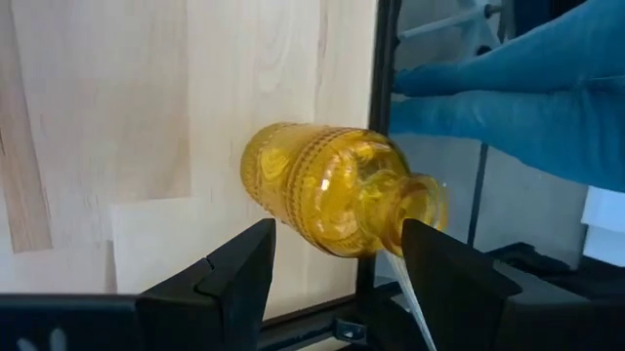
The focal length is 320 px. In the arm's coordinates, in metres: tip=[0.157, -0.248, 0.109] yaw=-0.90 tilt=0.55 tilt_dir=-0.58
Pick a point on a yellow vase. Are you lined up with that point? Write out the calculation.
Yellow vase: at (326, 175)
Where the gripper would land: (299, 210)
Error right in the picture ≈ 0.009 m
Error up in the picture ≈ 0.016 m
Picture right, in the arm's axes = (cos(yaw), sin(yaw)) = (cos(-0.90), sin(-0.90)) = (0.622, -0.783)
Picture up, in the arm's axes = (-sin(yaw), cos(yaw)) = (0.783, 0.622)
Move = error right × picture right + error up × picture up = 0.009 × (0.622, -0.783) + 0.016 × (0.783, 0.622) = (0.018, 0.003) m
Goal = tip + move = (0.157, -0.248) + (0.018, 0.003) = (0.175, -0.245) m
Length of the move = √(0.018² + 0.003²) = 0.018 m
Lined up (within 0.02 m)? 0.018 < 0.02, so yes
